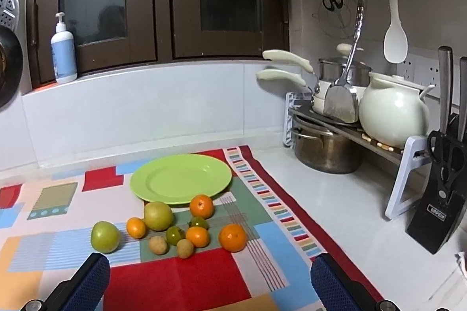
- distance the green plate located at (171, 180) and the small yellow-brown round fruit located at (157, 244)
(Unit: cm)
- roughly 22 centimetres
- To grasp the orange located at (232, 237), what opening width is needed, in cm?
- roughly 4 centimetres
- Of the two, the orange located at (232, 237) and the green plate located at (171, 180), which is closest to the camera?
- the orange
